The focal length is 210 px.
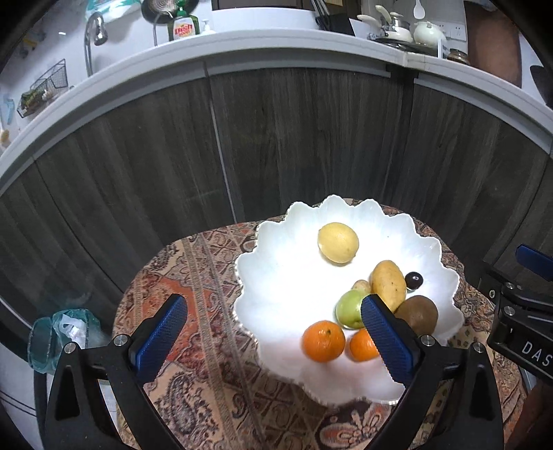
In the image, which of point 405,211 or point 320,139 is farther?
point 405,211

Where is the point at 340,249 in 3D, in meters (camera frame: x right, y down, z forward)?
(0.090, 0.019, 0.276)

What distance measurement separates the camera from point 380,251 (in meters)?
0.297

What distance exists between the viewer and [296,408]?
173 mm

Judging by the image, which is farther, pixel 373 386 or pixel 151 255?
pixel 151 255

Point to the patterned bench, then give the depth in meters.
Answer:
(193,277), 0.307 meters

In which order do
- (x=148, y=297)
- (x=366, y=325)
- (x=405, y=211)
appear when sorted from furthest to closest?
(x=405, y=211)
(x=148, y=297)
(x=366, y=325)

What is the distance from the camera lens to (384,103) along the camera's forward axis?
0.381 metres

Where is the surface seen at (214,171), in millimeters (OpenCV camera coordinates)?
(-115, -122, 385)

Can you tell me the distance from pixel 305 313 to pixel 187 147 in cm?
33.0

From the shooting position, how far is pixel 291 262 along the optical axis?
292 millimetres

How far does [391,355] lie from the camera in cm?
7.0

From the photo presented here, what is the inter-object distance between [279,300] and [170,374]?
6.73 inches

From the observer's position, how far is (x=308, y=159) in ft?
1.416

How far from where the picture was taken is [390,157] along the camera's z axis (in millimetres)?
496

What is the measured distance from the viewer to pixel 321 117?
37.3 centimetres

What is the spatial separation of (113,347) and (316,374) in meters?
0.190

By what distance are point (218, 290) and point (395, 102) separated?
0.560 metres
